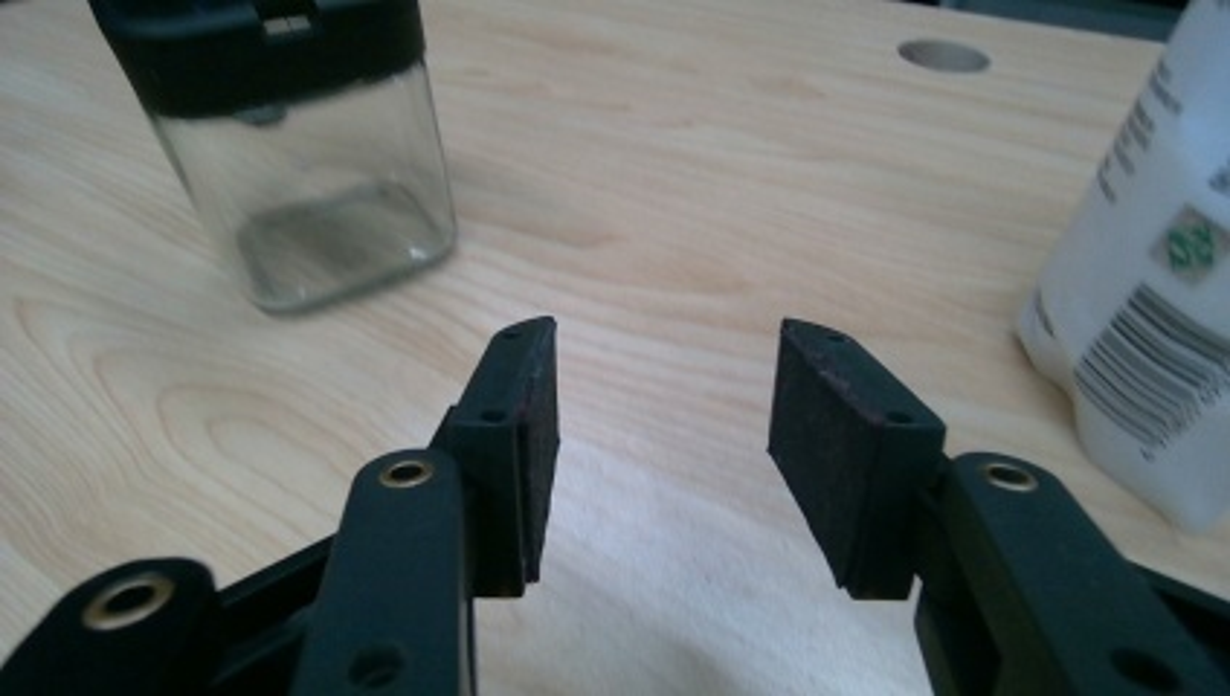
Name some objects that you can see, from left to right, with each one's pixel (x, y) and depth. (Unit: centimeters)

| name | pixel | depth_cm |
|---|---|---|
| glass jar with black lid | [303, 134] | 16.6 |
| white plastic bottle | [1129, 311] | 14.3 |

